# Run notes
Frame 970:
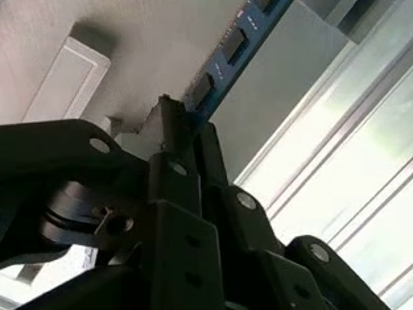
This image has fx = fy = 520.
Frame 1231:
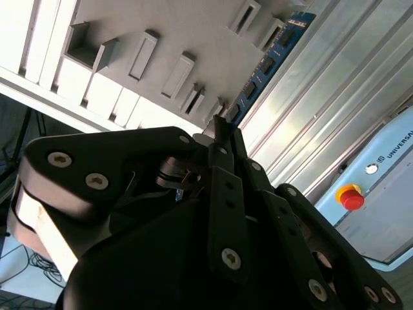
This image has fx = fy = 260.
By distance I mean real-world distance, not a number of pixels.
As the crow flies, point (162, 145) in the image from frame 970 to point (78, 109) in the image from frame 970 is 0.066 m.
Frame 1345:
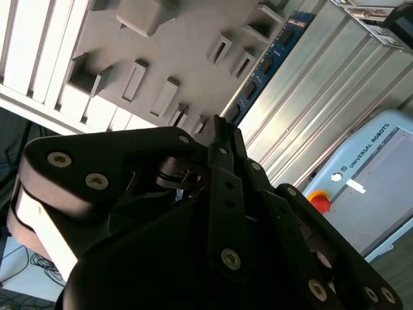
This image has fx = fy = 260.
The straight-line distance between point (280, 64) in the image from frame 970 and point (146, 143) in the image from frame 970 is 0.082 m.
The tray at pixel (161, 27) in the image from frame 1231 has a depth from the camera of 0.285 m.
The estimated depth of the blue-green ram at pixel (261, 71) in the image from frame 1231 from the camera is 0.161 m.
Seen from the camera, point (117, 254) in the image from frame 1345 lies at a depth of 0.060 m.
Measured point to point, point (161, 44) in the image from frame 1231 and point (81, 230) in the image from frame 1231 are 0.269 m apart.
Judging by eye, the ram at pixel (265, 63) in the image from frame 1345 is 0.161 m from the camera.
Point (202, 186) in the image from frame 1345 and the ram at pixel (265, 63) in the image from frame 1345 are 0.099 m apart.
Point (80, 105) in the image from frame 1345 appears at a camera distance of 0.377 m.
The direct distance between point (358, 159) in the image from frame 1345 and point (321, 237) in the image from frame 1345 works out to 0.332 m.
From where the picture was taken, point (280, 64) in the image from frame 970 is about 0.204 m away.
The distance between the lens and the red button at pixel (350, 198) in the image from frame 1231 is 0.352 m.
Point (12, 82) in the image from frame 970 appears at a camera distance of 0.194 m.
